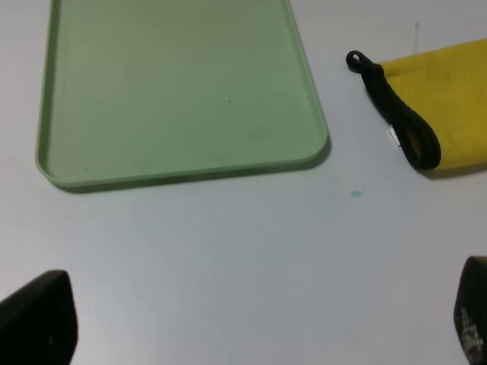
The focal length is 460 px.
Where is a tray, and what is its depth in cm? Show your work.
Position in the image: (183, 174)
Opposite edges: (42, 96), (317, 96)
Apparent size = 317 − 42 = 275 px
Real size ≈ 26.9 cm
Distance = focal length × real size / apparent size = 460 × 26.9 / 275 = 45.0 cm
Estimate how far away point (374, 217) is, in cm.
41.0
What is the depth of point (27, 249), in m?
0.375
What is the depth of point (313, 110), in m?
0.464
